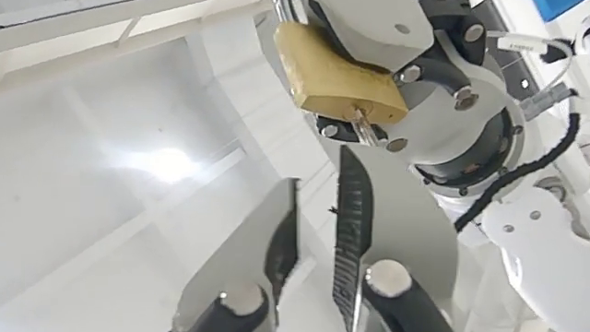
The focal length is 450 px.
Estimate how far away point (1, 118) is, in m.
2.955
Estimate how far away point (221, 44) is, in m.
4.091
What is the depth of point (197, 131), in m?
3.910
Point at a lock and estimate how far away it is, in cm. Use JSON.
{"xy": [334, 76], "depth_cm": 14.6}
